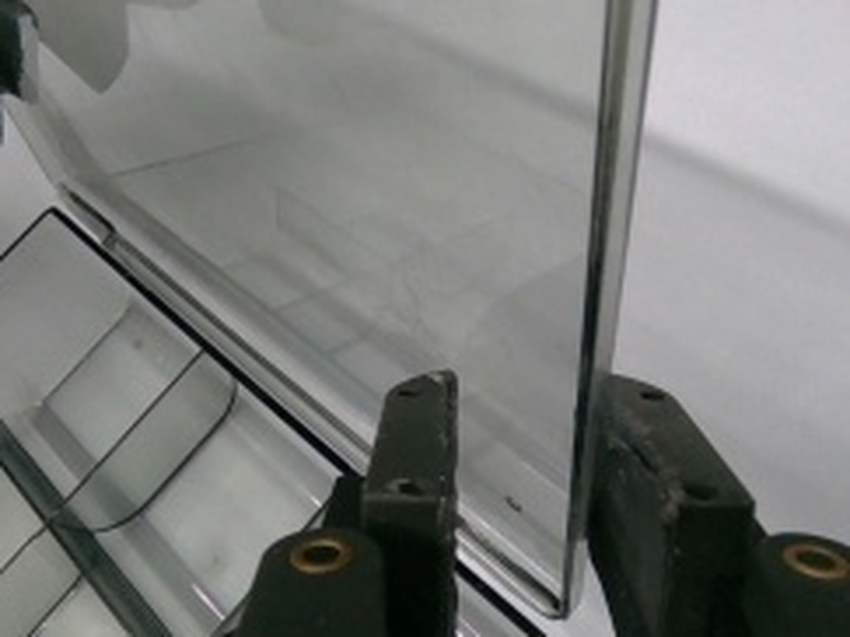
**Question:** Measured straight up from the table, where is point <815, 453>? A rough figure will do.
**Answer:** 0 centimeters

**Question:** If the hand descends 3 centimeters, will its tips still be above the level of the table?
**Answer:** yes

